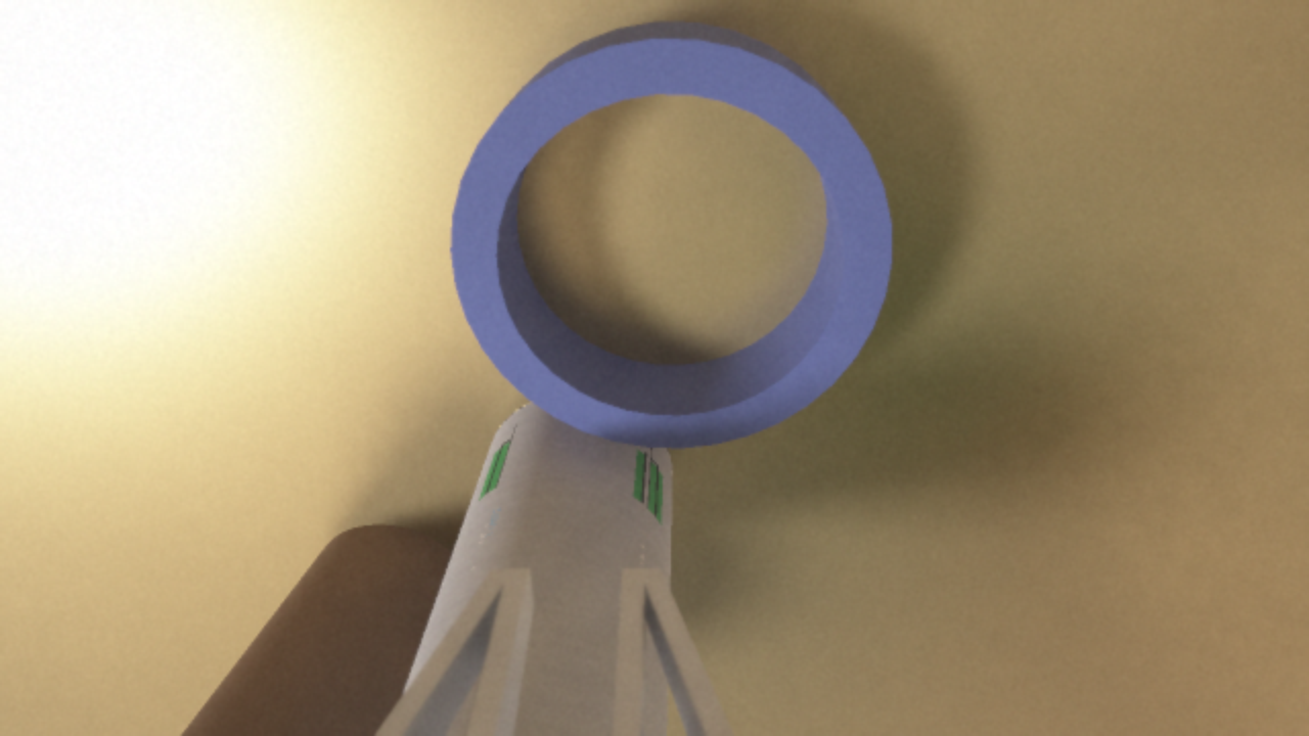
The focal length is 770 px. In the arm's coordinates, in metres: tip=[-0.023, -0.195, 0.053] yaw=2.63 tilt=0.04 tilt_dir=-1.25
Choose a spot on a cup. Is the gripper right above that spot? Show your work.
Cup: pixel (334, 642)
Spot straight below the gripper: (635, 212)
Gap right in the picture ≈ -0.077 m
Gap up in the picture ≈ -0.097 m
Picture right, in the arm's axes = (cos(yaw), sin(yaw)) = (cos(2.63), sin(2.63)) = (-0.872, 0.490)
Picture up, in the arm's axes = (-sin(yaw), cos(yaw)) = (-0.490, -0.872)
Move = gap right · picture right + gap up · picture up = -0.077 · (-0.872, 0.490) + (-0.097) · (-0.490, -0.872) = (0.115, 0.047) m
Goal = tip + move = (-0.023, -0.195) + (0.115, 0.047) = (0.092, -0.148) m
Length of the move = √(0.115² + 0.047²) = 0.124 m
Lined up (within 0.02 m)? 0.124 ≥ 0.02, so no
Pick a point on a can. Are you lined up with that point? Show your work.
Can: pixel (575, 561)
Spot straight below the gripper: (635, 212)
Gap right in the picture ≈ -0.011 m
Gap up in the picture ≈ -0.051 m
Picture right, in the arm's axes = (cos(yaw), sin(yaw)) = (cos(2.63), sin(2.63)) = (-0.872, 0.490)
Picture up, in the arm's axes = (-sin(yaw), cos(yaw)) = (-0.490, -0.872)
Move = gap right · picture right + gap up · picture up = -0.011 · (-0.872, 0.490) + (-0.051) · (-0.490, -0.872) = (0.035, 0.039) m
Goal = tip + move = (-0.023, -0.195) + (0.035, 0.039) = (0.012, -0.156) m
Length of the move = √(0.035² + 0.039²) = 0.052 m
Lined up (within 0.02 m)? 0.052 ≥ 0.02, so no
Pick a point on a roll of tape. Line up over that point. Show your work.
Roll of tape: pixel (667, 391)
Spot straight below the gripper: (635, 212)
Gap right in the picture ≈ 0.008 m
Gap up in the picture ≈ -0.043 m
Picture right, in the arm's axes = (cos(yaw), sin(yaw)) = (cos(2.63), sin(2.63)) = (-0.872, 0.490)
Picture up, in the arm's axes = (-sin(yaw), cos(yaw)) = (-0.490, -0.872)
Move = gap right · picture right + gap up · picture up = 0.008 · (-0.872, 0.490) + (-0.043) · (-0.490, -0.872) = (0.014, 0.041) m
Goal = tip + move = (-0.023, -0.195) + (0.014, 0.041) = (-0.009, -0.154) m
Length of the move = √(0.014² + 0.041²) = 0.043 m
Lined up before moving (within 0.02 m)? 0.043 ≥ 0.02, so no
